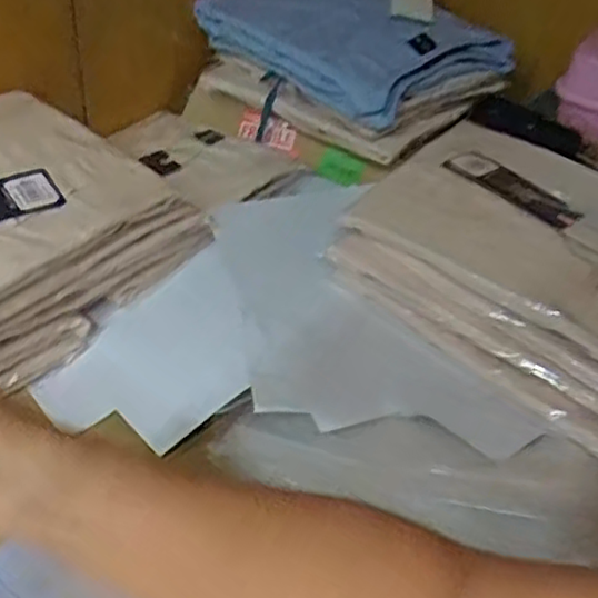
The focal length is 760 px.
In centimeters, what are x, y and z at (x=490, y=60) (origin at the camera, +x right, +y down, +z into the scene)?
(20.1, -25.1, 80.6)

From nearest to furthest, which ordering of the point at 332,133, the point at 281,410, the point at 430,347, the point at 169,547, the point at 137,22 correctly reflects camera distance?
the point at 169,547
the point at 281,410
the point at 430,347
the point at 332,133
the point at 137,22

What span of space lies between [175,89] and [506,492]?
0.610m

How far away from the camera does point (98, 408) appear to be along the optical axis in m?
0.571

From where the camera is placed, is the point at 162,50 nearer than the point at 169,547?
No

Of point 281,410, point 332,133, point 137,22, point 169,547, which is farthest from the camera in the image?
point 137,22

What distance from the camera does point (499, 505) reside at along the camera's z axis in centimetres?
46.6

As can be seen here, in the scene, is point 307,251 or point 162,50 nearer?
point 307,251

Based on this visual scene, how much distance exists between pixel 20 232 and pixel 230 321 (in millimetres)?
178

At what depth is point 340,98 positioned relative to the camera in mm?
732

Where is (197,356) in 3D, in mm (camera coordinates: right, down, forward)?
(-80, 45, 595)

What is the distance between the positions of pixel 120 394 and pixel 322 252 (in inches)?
8.06

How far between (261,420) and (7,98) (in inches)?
14.63

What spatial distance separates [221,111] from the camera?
2.809ft

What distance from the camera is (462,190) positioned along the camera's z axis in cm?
65.5

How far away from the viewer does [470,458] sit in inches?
20.72

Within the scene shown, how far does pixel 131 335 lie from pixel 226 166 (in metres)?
0.228

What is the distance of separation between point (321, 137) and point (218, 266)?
206 millimetres

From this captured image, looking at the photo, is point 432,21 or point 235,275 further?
point 432,21

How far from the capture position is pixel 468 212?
0.638 meters

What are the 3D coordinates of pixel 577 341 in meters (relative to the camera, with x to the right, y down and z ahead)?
(0.200, 0.031, 0.557)

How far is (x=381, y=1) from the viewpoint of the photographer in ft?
2.702

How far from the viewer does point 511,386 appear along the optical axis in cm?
58.5
